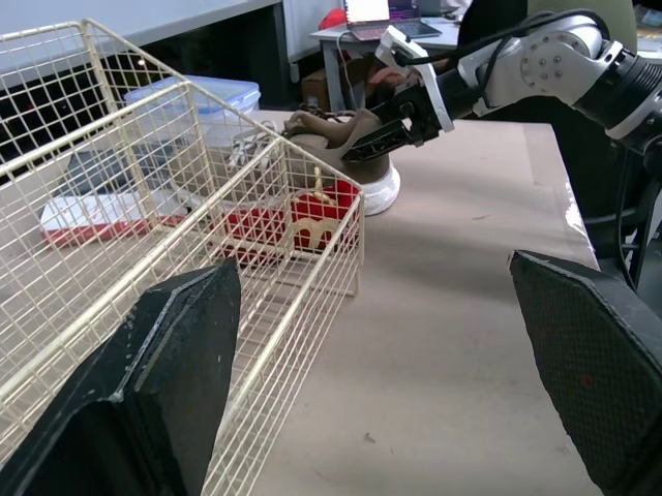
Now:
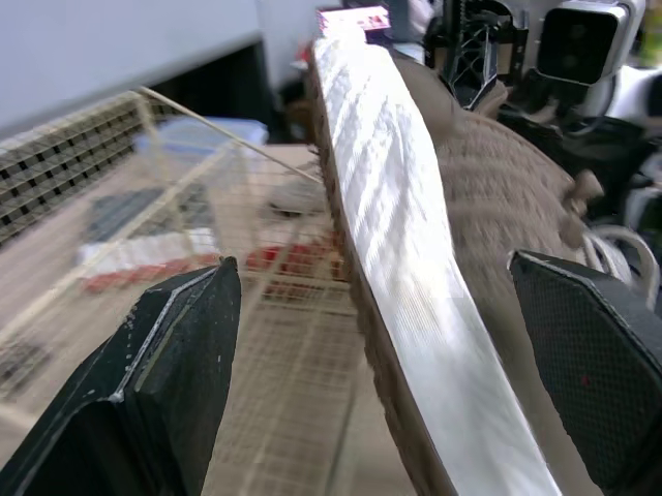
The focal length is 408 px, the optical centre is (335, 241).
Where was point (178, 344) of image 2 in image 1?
on the gripper
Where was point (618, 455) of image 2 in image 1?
on the gripper
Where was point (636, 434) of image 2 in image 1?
on the gripper
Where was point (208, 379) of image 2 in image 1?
on the gripper
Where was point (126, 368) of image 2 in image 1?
on the gripper
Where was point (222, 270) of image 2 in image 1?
on the gripper
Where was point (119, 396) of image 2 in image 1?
on the gripper
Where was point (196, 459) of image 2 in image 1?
on the gripper
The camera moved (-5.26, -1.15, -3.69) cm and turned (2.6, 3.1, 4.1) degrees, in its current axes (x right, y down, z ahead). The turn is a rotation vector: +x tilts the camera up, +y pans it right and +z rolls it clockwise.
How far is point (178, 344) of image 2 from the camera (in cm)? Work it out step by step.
In image 1: it moves with the camera, so can't triangulate
Estimated depth: about 6.5 cm
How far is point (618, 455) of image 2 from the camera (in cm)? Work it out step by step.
In image 1: it moves with the camera, so can't triangulate
Estimated depth: about 6.4 cm
